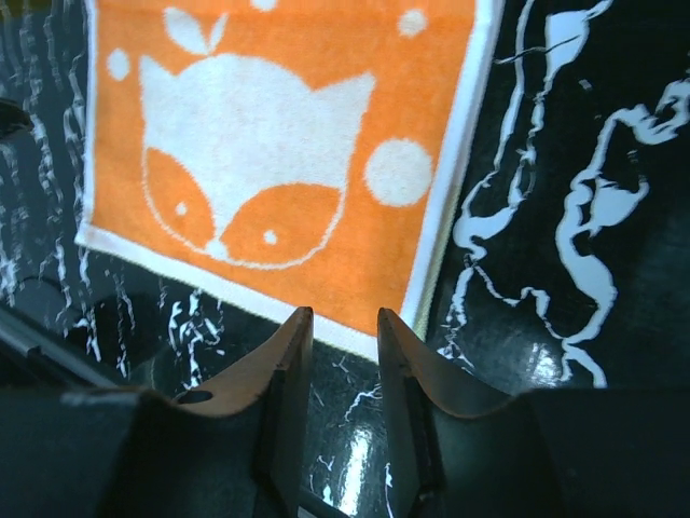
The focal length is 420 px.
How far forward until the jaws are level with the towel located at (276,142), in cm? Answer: Roughly 9.9 centimetres.
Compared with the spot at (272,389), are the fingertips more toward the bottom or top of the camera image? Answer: Top.
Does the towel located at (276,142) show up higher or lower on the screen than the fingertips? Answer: Higher.
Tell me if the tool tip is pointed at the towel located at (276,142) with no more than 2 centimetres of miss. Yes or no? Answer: No.
